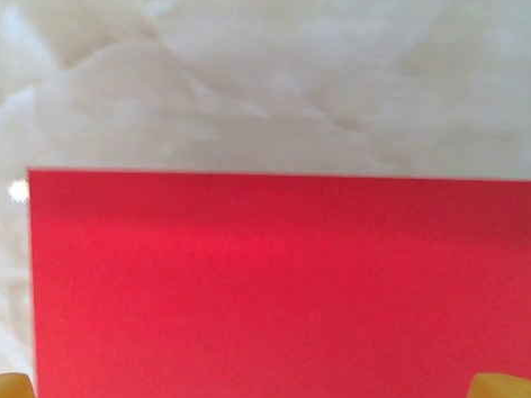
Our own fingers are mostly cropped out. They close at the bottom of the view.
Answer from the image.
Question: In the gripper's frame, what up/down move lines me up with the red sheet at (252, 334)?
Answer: The up/down move of the end effector in its own frame that lines it up with the red sheet at (252, 334) is 21 millimetres down.

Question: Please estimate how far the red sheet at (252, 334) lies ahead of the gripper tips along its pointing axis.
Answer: The approach depth from the fingertips to the red sheet at (252, 334) is about 45 millimetres.

